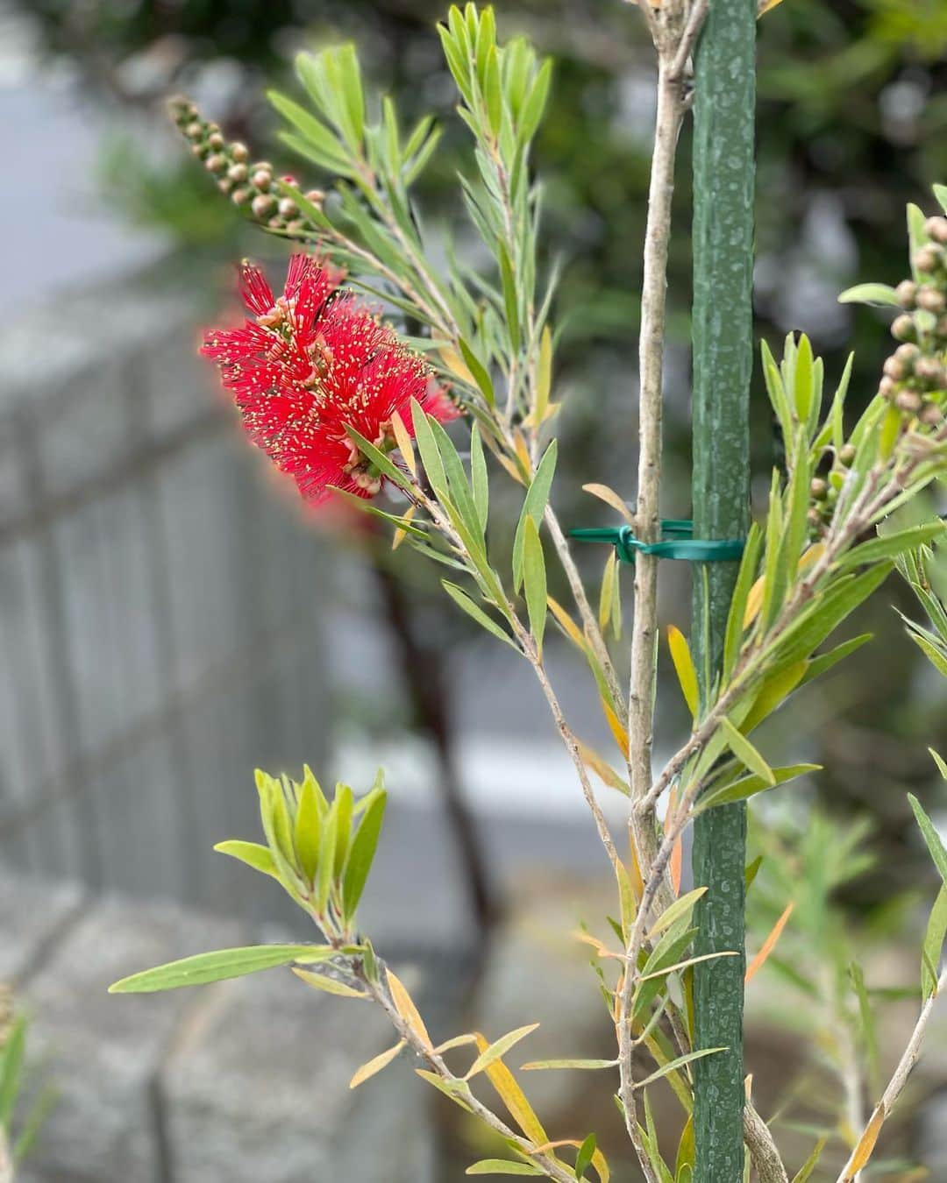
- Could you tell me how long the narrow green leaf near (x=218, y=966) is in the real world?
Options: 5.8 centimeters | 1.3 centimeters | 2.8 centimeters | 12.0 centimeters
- 5.8 centimeters
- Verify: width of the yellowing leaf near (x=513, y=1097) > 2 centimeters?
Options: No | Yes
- No
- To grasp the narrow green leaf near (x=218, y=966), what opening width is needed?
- 0.7 centimeters.
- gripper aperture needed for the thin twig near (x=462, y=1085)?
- 0.3 centimeters.
